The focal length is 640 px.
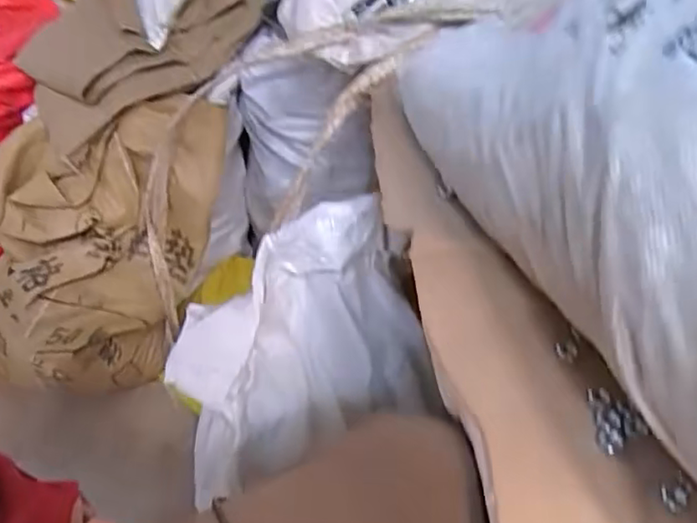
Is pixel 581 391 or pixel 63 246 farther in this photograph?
pixel 63 246

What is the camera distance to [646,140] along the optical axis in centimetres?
31.1

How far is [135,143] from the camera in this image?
85.7 centimetres

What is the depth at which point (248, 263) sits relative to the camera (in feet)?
3.47

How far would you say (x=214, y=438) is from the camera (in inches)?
26.14

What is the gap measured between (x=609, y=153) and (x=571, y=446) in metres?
0.16

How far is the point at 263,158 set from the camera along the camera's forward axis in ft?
3.18

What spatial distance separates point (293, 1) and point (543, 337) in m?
0.58

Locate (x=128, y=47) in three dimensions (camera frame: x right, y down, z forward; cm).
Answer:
(-31.2, -30.2, 90.2)

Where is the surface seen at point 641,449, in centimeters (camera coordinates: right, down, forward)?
(16.5, 10.7, 36.6)

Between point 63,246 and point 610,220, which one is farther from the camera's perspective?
point 63,246

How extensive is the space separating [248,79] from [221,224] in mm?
259

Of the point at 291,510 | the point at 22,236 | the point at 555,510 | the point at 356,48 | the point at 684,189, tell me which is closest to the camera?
the point at 684,189

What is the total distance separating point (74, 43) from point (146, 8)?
0.408 feet

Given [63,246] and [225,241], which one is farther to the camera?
[225,241]

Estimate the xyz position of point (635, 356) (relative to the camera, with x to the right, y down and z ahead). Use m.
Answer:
(0.141, 0.048, 0.322)

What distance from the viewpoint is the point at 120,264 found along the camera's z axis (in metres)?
0.94

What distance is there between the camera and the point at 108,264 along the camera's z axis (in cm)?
89.8

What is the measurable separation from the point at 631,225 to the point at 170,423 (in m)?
0.78

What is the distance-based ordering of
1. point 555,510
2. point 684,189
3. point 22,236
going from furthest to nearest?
point 22,236, point 555,510, point 684,189

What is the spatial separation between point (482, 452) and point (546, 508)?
1.75 inches

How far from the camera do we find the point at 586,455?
1.189 feet

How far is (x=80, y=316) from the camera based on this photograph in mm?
879
